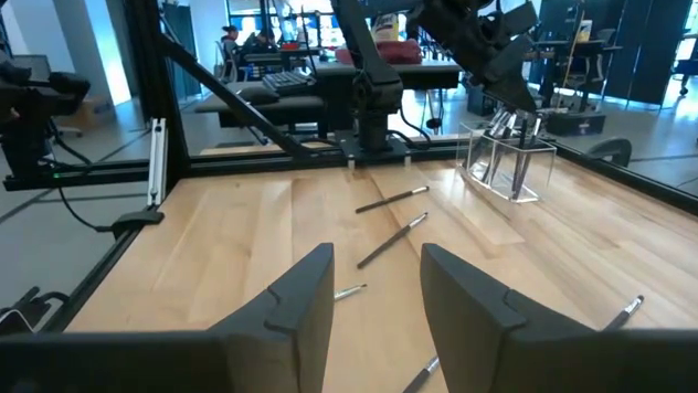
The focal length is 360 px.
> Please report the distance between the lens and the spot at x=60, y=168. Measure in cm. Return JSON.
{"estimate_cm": 61.7}
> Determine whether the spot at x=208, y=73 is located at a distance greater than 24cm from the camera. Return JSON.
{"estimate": true}
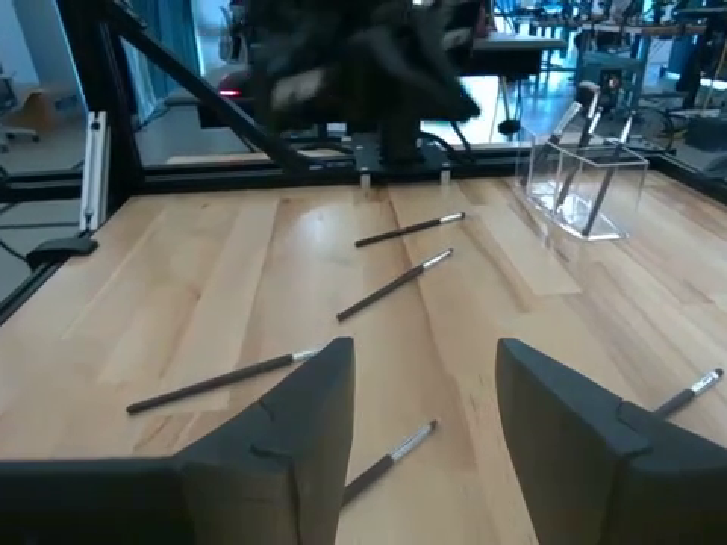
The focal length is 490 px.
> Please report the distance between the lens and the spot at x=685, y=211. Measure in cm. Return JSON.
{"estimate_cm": 55.0}
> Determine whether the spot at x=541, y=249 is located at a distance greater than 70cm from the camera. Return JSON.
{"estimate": false}
